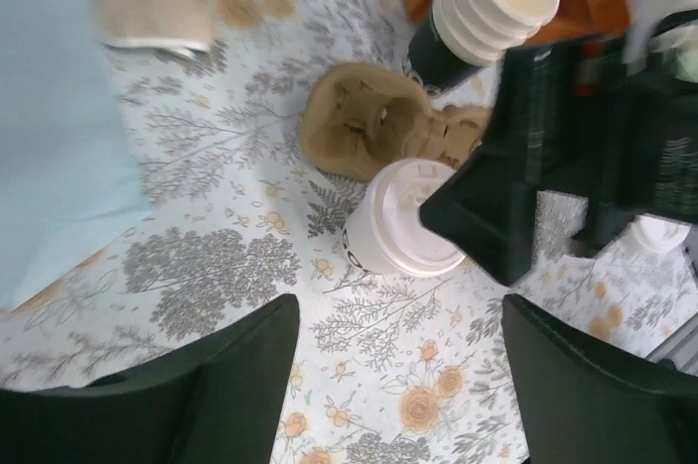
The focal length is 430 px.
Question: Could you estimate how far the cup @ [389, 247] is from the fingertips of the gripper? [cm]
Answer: 14.5 centimeters

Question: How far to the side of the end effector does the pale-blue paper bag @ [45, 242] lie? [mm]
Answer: 253 millimeters to the left

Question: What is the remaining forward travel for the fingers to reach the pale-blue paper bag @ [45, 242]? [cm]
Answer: 10.9 centimeters

